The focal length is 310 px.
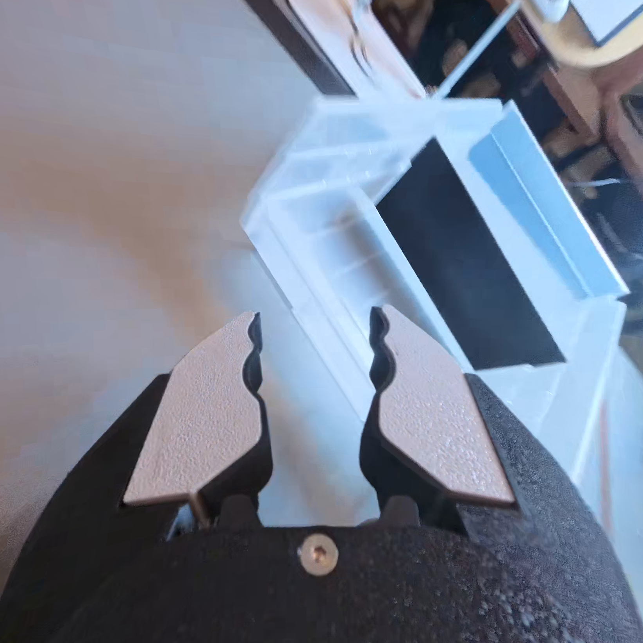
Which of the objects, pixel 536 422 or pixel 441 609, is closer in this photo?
pixel 441 609

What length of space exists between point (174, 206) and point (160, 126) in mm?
61

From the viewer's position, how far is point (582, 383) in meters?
0.211

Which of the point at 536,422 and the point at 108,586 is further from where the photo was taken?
the point at 536,422

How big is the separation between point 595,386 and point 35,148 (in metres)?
0.357

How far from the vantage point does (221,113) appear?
9.82 inches

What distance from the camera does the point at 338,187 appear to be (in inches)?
8.64

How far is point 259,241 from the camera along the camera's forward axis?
0.634ft

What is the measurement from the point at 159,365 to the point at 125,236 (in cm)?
7.7

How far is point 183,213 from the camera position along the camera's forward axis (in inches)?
8.02

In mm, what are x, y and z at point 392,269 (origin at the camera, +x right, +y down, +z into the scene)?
(65, -48, 294)

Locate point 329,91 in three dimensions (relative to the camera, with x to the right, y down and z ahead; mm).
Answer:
(8, -240, 338)

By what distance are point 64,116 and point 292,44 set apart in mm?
249

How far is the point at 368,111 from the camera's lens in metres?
0.164

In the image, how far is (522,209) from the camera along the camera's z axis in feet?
1.106

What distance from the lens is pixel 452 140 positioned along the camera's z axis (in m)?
0.280

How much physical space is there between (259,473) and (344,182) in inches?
7.81

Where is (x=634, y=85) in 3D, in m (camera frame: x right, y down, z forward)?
(1.780, -1.340, 1.860)

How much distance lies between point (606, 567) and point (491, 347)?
24.6 cm

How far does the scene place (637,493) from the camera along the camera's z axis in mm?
395
